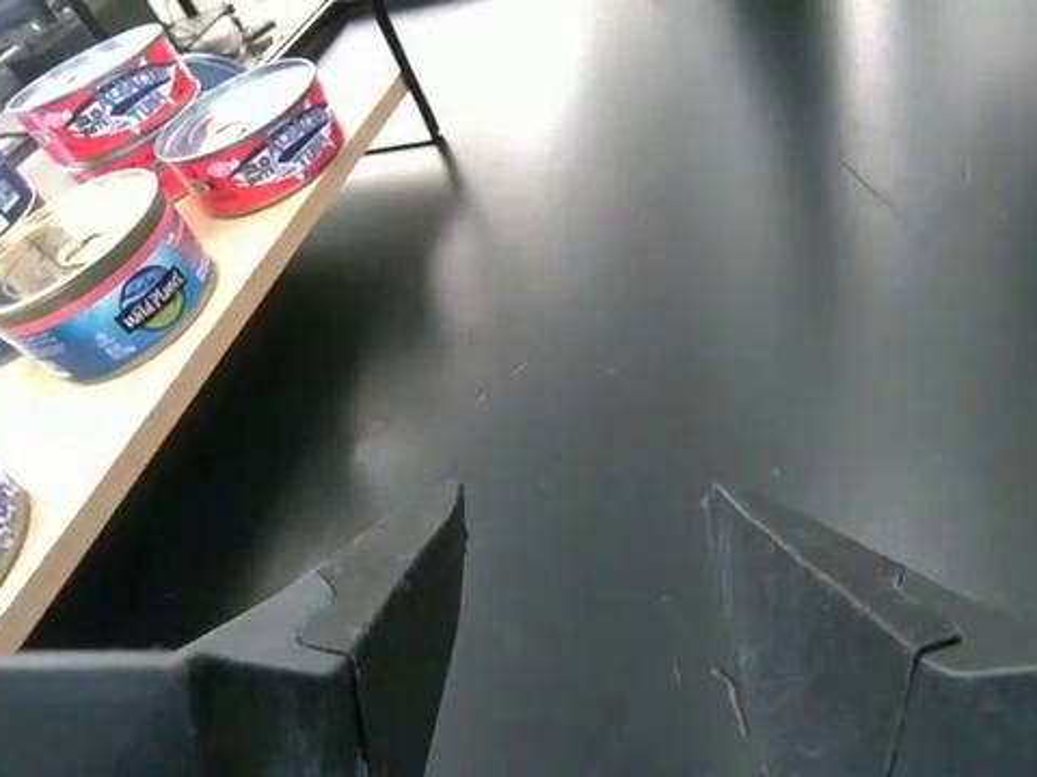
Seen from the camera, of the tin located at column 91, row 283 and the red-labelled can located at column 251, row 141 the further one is the red-labelled can.
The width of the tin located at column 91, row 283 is 2.9 inches.
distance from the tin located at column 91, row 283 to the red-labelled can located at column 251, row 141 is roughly 3.8 inches
